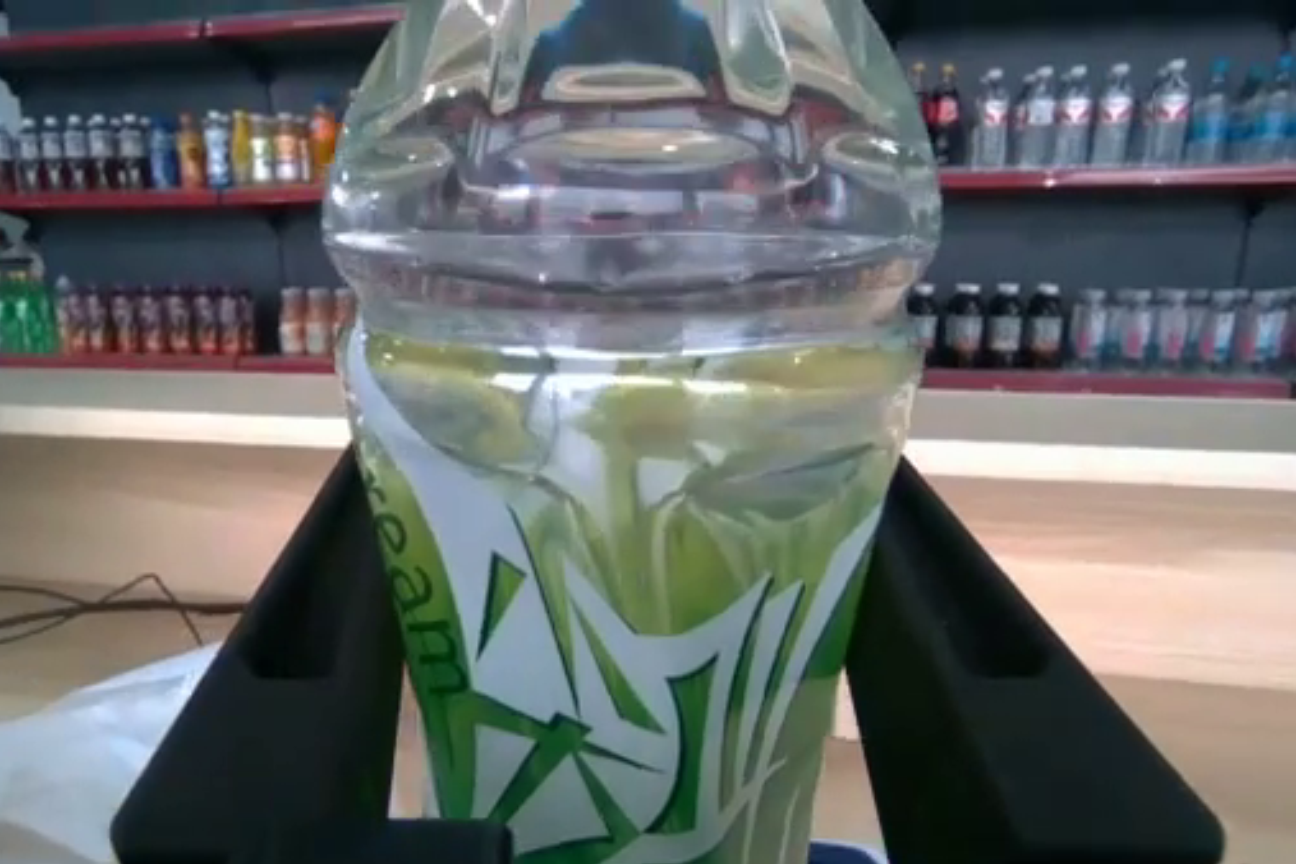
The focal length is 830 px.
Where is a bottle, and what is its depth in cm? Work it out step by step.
Position in the image: (1113, 113)
Endpoints: (1105, 167), (1124, 64)
Apparent size = sqrt((1124 - 1105)**2 + (167 - 64)**2) = 105 px
Physical size ~ 20.5 cm
Depth = focal length * physical size / apparent size = 830 * 20.5 / 105 = 162.0 cm
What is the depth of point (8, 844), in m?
0.339
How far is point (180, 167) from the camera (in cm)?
200.7
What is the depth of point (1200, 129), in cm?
168.9
